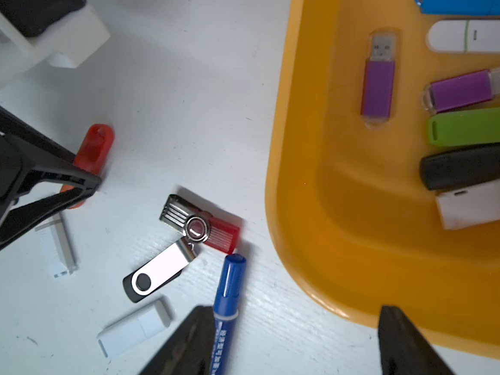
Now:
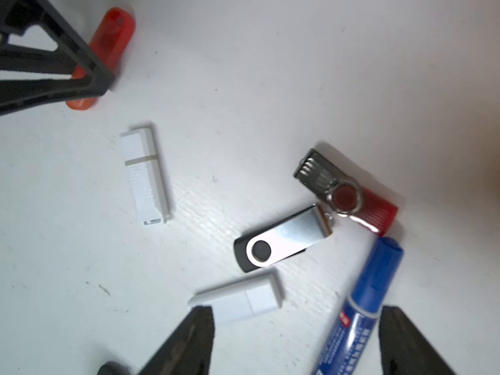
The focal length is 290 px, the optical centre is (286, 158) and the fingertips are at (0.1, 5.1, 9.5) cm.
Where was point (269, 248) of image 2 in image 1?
[149, 278]
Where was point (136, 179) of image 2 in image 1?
[44, 241]
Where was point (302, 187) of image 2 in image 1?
[168, 225]
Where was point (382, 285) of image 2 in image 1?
[231, 292]
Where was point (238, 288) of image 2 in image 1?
[133, 316]
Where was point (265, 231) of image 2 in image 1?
[144, 265]
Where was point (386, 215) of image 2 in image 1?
[232, 235]
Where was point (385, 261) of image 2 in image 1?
[230, 272]
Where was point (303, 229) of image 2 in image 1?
[173, 258]
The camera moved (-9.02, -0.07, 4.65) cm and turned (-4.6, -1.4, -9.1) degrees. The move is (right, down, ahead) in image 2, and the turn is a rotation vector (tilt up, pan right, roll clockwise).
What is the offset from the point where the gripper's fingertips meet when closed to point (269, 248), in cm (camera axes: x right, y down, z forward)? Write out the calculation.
Same point in image 1: (149, 278)
Lens distortion: small
Corrected for the turn = (149, 278) rotated by (4.6, 1.4, 9.1) degrees = (146, 229)
Parallax in x = 146 − 269 = -123 px
Pixels from centre = 146 − 286 = -140 px
Depth = (focal length × move right − pixels from centre × move ahead) ÷ parallax = (290 × (-9.02) − (-140) × 4.65) ÷ (-123) = (-2615.8 − (-651)) ÷ (-123) = -1964.8 ÷ (-123) = 16.0 cm
Right of the camera ≈ -0.9 cm
Down from the camera ≈ 4.7 cm
From the fingertips = (right, down, depth) − fingertips = (-0.9, 4.7, 16.0) − (0.1, 5.1, 9.5) = (-1.0, -0.4, 6.5) cm
Would the fingertips close on that exact spot? no
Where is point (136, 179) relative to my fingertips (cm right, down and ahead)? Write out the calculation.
Same point in image 1: (44, 241)
Lens distortion: small
Corrected for the turn = (44, 241) rotated by (4.6, 1.4, 9.1) degrees = (51, 178)
Parallax in x = 51 − 136 = -85 px
Pixels from centre = 51 − 286 = -235 px
Depth = (focal length × move right − pixels from centre × move ahead) ÷ parallax = (290 × (-9.02) − (-235) × 4.65) ÷ (-85) = (-2615.8 − (-1092.75)) ÷ (-85) = -1523.05 ÷ (-85) = 17.9 cm
Right of the camera = (x − centre x) × depth ÷ focal length = (136 − 286) × 17.9 ÷ 290 = -9.3 cm
Down from the camera = (y − centre y) × depth ÷ focal length = (179 − 158) × 17.9 ÷ 290 = 1.3 cm
From the fingertips = (right, down, depth) − fingertips = (-9.3, 1.3, 17.9) − (0.1, 5.1, 9.5) = (-9.4, -3.8, 8.4) cm
Would the fingertips close on that exact spot? no
